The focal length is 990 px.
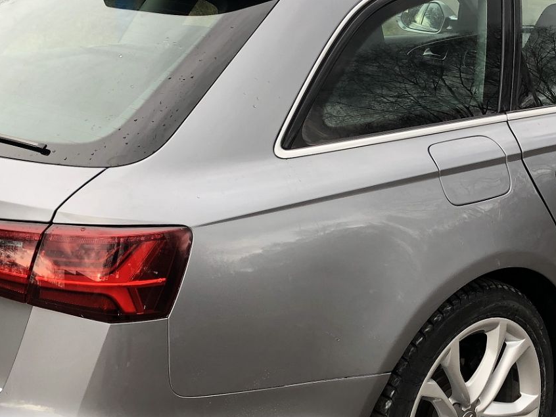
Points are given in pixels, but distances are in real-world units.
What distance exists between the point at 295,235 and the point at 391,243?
26cm

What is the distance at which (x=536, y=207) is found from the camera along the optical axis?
2.55m

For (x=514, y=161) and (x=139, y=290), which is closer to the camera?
(x=139, y=290)

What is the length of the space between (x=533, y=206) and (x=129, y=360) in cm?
118

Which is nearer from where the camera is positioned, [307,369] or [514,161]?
[307,369]

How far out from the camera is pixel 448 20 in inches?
103

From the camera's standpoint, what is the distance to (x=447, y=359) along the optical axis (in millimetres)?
2409

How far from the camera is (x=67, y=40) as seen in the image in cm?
240

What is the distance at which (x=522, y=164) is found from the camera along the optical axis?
2549mm

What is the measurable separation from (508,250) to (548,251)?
0.19 m

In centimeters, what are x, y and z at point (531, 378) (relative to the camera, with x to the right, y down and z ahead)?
(70, 47, 268)

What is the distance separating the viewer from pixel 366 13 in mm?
2377

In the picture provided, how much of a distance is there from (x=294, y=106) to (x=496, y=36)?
0.80 metres

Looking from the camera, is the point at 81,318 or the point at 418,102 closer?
the point at 81,318

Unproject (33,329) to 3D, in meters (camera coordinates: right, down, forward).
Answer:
(-0.48, 0.24, 1.96)

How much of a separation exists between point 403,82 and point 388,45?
0.10 m

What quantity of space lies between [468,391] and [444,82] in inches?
31.6

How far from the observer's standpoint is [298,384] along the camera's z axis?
6.83ft

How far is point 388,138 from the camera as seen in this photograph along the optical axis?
7.66 feet

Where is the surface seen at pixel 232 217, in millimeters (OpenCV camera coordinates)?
(-90, 19, 1997)

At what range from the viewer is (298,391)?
209 cm
